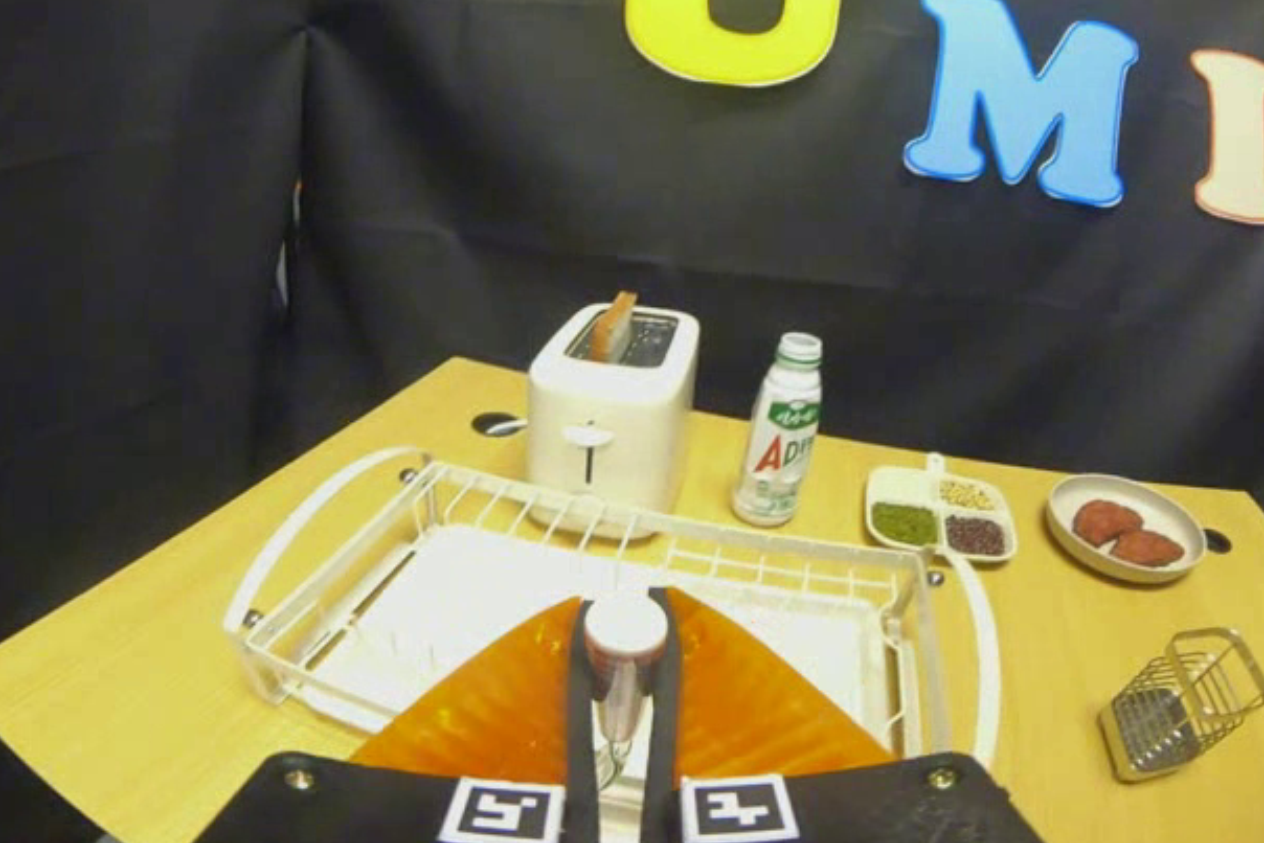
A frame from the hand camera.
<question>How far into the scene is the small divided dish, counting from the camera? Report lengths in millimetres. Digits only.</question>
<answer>577</answer>
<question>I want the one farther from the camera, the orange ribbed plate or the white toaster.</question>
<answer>white toaster</answer>
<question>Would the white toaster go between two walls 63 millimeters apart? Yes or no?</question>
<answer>no</answer>
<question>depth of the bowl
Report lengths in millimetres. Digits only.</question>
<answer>531</answer>
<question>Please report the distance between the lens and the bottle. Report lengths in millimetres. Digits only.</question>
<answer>537</answer>
